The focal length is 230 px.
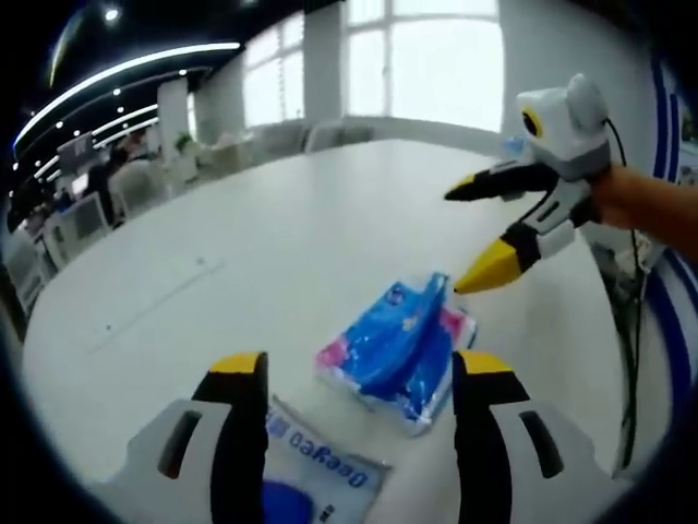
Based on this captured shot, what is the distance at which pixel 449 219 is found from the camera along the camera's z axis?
42.3cm

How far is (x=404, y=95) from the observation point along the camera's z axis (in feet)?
5.995

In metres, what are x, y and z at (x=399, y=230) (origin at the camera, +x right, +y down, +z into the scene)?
(0.070, -0.044, 0.381)

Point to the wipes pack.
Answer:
(316, 479)

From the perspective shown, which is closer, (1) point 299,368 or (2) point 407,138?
(1) point 299,368

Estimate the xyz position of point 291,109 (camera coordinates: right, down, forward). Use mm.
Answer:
(-919, -2040, 2646)

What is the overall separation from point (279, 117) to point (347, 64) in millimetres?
1377

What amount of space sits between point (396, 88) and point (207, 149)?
2.425 meters

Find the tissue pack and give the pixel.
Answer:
(400, 348)

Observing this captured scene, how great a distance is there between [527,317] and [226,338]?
33.8 cm

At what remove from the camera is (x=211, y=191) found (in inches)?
25.43

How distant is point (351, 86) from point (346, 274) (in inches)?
102.74

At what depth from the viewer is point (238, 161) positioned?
2.472m

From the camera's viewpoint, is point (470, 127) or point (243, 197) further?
point (470, 127)

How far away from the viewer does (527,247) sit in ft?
0.399

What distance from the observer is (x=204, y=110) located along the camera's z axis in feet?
11.761

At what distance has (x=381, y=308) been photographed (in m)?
0.230

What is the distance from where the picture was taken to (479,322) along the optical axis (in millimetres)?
218

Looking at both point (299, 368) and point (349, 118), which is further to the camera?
point (349, 118)

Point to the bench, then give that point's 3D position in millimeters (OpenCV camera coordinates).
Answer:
(327,240), at (-47, -25, 356)
